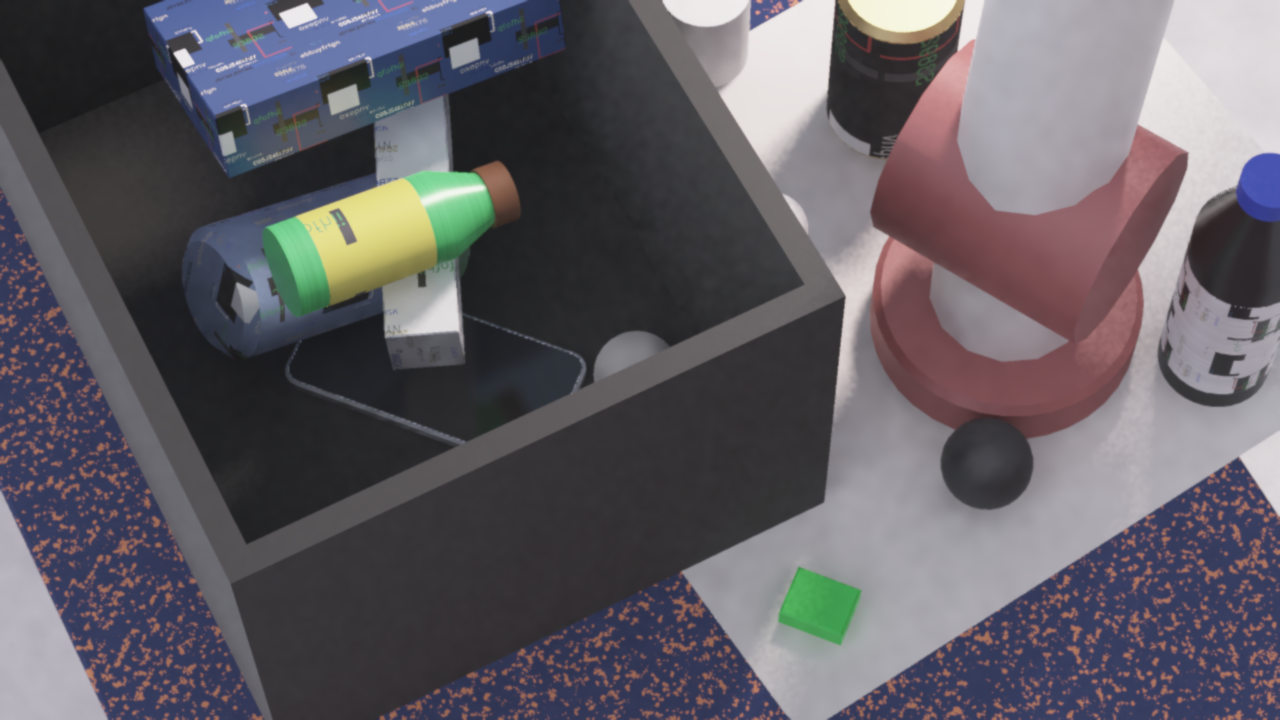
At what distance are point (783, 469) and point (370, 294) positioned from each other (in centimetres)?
22.7

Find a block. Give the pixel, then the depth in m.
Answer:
(819,606), 1.567 m

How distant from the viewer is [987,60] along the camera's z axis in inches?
55.90

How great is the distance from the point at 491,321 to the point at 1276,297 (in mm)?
404

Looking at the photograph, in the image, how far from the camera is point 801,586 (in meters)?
1.572

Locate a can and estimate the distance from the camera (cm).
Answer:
(885,65), 161.5 cm

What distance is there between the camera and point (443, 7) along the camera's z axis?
1.521 m

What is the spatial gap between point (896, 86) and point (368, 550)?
413 millimetres

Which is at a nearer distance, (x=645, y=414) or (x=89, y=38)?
(x=645, y=414)

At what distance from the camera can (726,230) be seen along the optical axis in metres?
1.501

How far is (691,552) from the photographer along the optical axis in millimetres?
1577

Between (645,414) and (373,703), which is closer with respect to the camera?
(645,414)

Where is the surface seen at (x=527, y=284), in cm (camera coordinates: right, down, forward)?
(-5.9, -4.0, 166.4)

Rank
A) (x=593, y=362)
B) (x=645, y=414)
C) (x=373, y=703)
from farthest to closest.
(x=593, y=362) → (x=373, y=703) → (x=645, y=414)

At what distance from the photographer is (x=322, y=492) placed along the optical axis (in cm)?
161.0

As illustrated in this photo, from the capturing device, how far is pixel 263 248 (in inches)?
61.27

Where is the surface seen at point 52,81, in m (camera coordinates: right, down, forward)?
(-0.310, -0.147, 1.676)

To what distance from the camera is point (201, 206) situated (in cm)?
168.7
